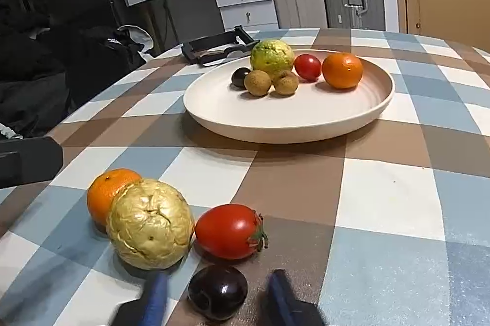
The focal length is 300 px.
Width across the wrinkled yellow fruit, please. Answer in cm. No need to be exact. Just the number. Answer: 4
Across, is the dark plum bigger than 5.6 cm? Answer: nope
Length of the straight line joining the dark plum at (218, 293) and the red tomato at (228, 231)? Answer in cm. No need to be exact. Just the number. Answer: 3
